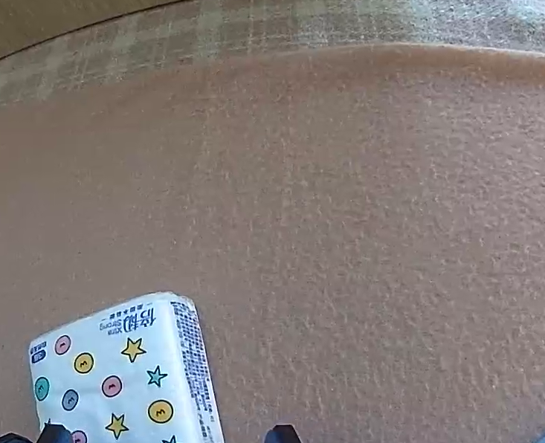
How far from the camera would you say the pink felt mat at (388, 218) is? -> around 14.4 cm
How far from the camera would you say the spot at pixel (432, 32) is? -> around 17.1 cm
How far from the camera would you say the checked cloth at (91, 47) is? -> around 22.6 cm
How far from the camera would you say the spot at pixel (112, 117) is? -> around 19.4 cm
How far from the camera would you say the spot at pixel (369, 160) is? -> around 15.4 cm
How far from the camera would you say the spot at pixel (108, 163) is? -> around 18.5 cm
